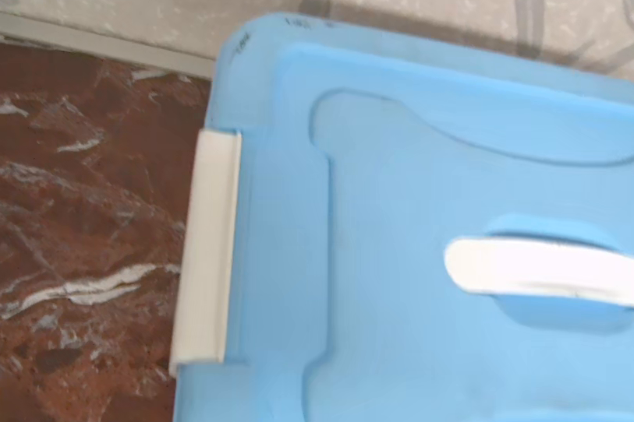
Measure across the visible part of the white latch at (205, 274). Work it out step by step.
Actual span ≈ 9.3 cm
Opposite edges: (196, 363), (222, 132)
Span in pixels = √((222 - 196)² + (363 - 132)²) = 232 px
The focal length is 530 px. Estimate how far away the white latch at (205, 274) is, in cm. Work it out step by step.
Depth = focal length × actual span / span in pixels = 530 × 9.3 / 232 = 21.2 cm
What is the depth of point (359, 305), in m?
0.214
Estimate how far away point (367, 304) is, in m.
0.215
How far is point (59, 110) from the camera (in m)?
0.413
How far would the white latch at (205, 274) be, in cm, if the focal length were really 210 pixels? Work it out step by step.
Depth = focal length × actual span / span in pixels = 210 × 9.3 / 232 = 8.4 cm
